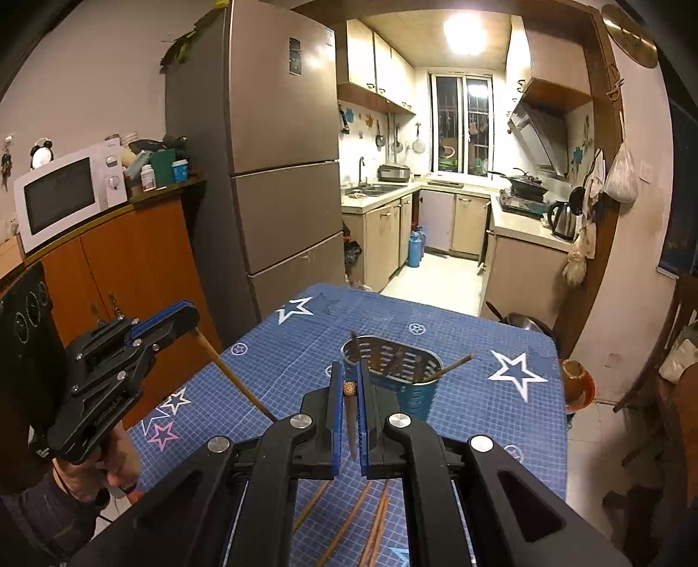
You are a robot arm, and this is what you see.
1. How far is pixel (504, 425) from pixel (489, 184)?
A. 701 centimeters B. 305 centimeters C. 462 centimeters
B. 305 centimeters
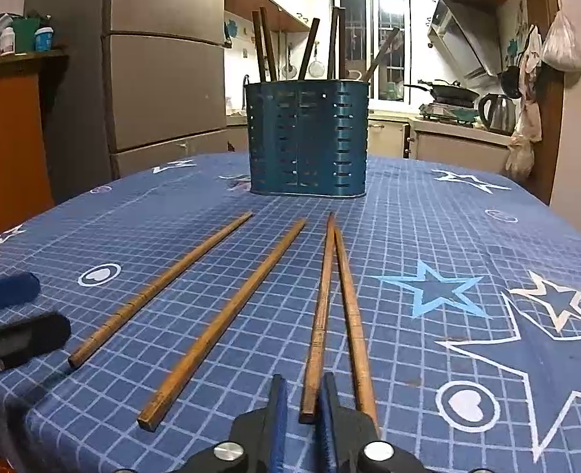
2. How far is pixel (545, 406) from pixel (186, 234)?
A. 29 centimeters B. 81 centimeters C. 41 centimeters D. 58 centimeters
A. 29 centimeters
